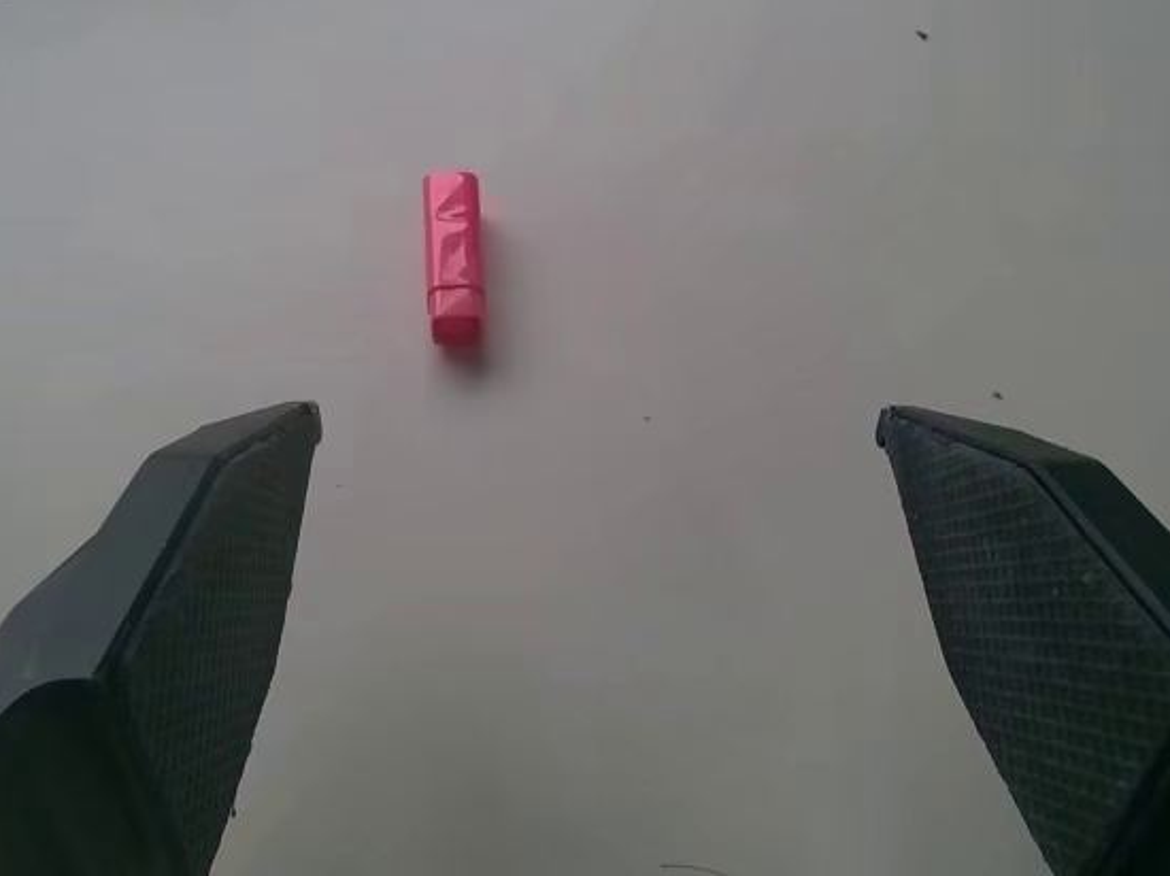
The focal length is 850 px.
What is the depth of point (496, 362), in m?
0.15
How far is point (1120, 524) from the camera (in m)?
0.07
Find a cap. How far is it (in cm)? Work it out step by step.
Position in the image: (456, 254)
Edges: (452, 170), (457, 349)
Apparent size = √((457 − 452)² + (349 − 170)²) = 179 px
True size ≈ 3.3 cm
Depth = focal length × true size ÷ apparent size = 850 × 3.3 ÷ 179 = 15.7 cm
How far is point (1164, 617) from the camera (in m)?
0.06
